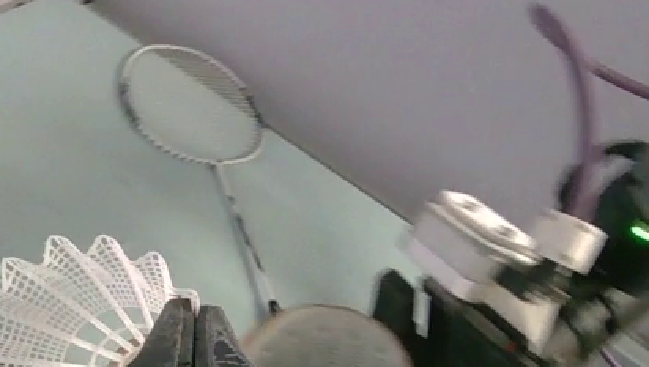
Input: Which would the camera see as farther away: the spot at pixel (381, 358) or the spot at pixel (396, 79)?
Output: spot at pixel (396, 79)
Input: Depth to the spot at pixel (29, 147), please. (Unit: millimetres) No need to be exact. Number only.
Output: 727
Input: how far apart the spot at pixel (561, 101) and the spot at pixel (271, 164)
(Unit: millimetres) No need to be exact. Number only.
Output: 353
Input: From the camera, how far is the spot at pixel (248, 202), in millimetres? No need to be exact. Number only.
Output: 819
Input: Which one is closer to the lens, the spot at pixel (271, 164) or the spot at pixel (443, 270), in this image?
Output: spot at pixel (443, 270)
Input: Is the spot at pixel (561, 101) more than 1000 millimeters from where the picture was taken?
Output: Nope.
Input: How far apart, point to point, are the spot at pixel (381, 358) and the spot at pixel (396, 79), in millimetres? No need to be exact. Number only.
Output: 718
